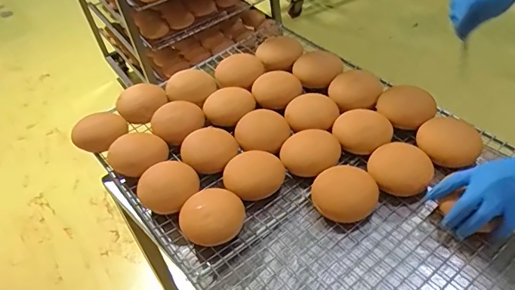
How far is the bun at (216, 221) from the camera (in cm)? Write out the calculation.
Edges: (178, 216), (245, 216)
Physical size ≈ 10.1 cm
Apparent size = 245 − 178 = 67 px
Focal length ≈ 430 px
Depth = focal length × physical size / apparent size = 430 × 10.1 / 67 = 64.8 cm
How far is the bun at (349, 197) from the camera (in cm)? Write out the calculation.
Edges: (310, 193), (379, 193)
Physical size ≈ 10.6 cm
Apparent size = 379 − 310 = 69 px
Depth = focal length × physical size / apparent size = 430 × 10.6 / 69 = 66.1 cm
